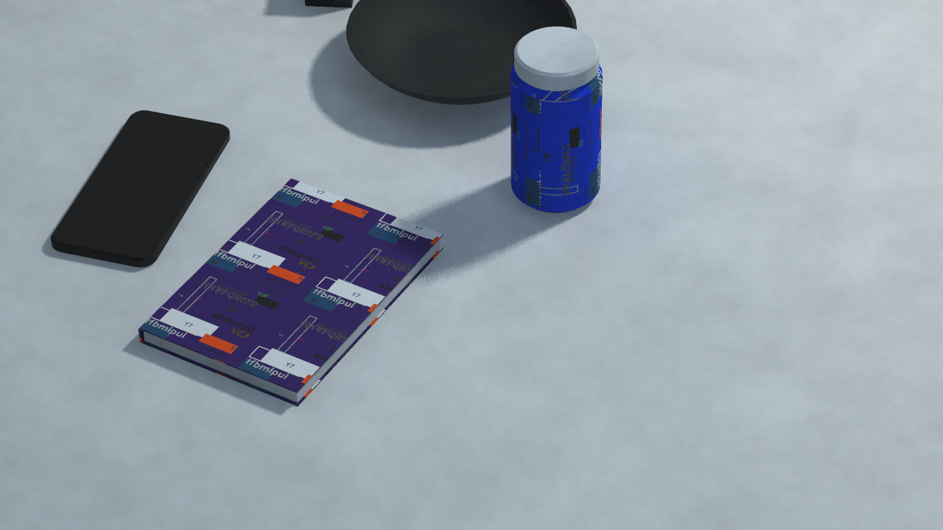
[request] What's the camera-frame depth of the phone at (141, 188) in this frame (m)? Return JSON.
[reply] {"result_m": 1.92}
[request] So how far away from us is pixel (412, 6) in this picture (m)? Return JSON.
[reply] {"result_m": 2.07}
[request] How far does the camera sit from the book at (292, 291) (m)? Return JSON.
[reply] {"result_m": 1.83}
